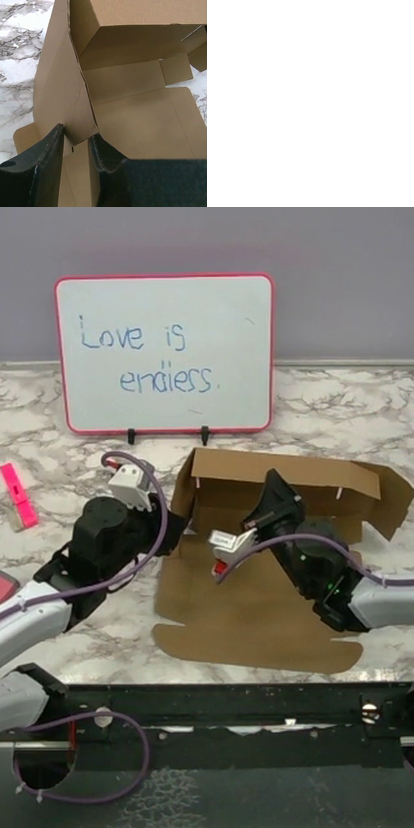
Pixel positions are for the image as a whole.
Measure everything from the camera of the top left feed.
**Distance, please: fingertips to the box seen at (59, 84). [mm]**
Approx. 37 millimeters.

